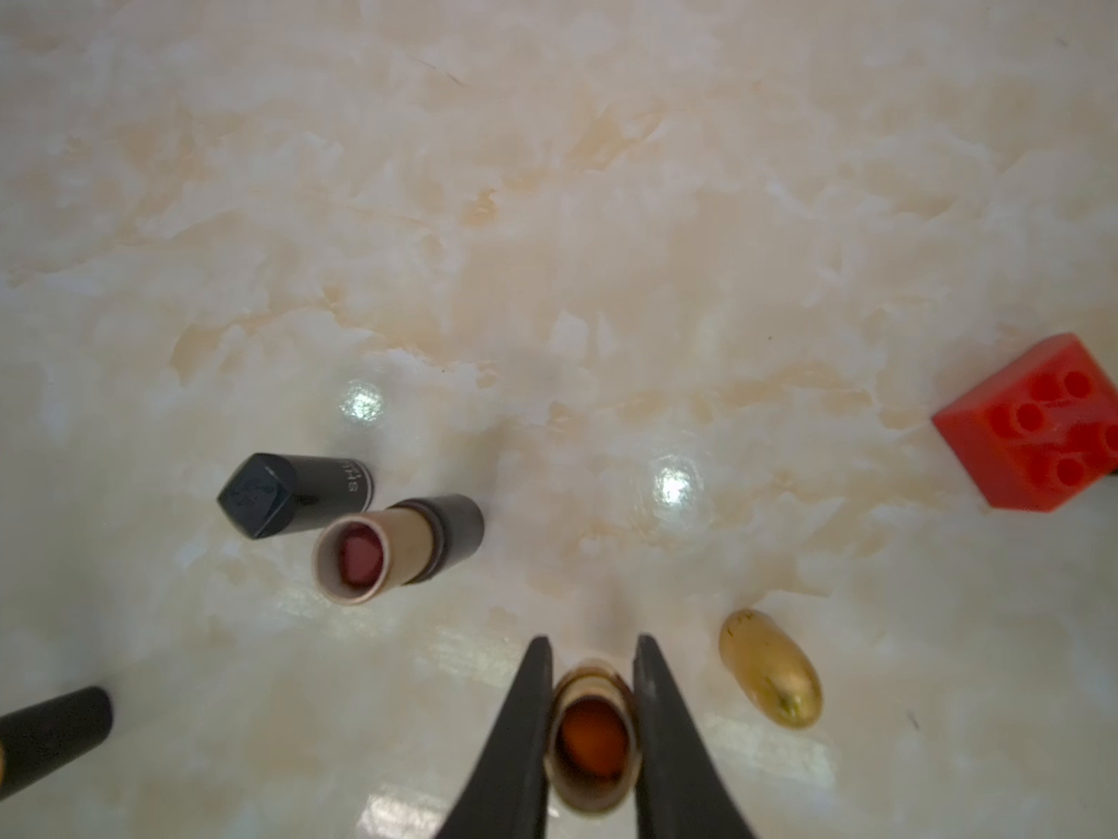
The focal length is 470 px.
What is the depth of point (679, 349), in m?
0.160
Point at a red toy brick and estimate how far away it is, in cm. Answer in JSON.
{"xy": [1038, 421], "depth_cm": 13.1}
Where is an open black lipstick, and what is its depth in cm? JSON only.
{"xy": [401, 547], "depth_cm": 9.9}
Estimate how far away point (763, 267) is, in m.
0.163
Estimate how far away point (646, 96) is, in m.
0.175
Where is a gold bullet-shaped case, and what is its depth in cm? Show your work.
Pixel: (771, 668)
Endpoints: (730, 613), (813, 724)
Size in the image = √((813 - 730)² + (724 - 613)²) = 139 px
Actual size ≈ 3.6 cm
Depth = focal length × actual size / size in the image = 470 × 3.6 / 139 = 12.2 cm
